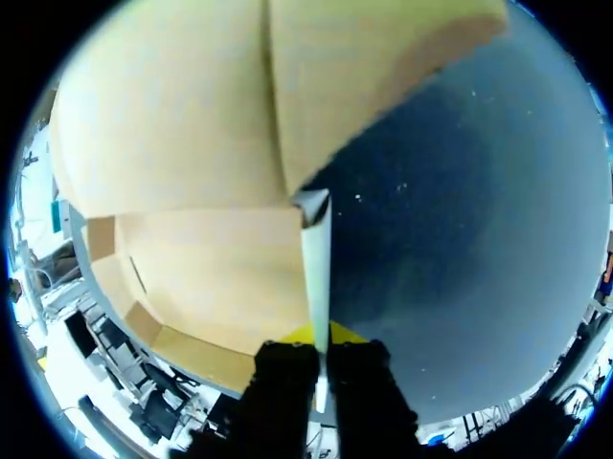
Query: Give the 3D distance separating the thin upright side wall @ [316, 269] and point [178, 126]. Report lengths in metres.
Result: Just about 0.137 metres.
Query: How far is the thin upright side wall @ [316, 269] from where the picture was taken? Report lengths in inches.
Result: I'd say 2.6 inches.
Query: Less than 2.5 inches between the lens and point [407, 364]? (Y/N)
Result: N
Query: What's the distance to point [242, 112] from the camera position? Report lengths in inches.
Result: Somewhere near 3.5 inches.
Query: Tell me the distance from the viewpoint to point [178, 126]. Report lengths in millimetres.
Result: Maybe 96 millimetres.
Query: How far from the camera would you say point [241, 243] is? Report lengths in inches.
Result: It's roughly 4.2 inches from the lens.
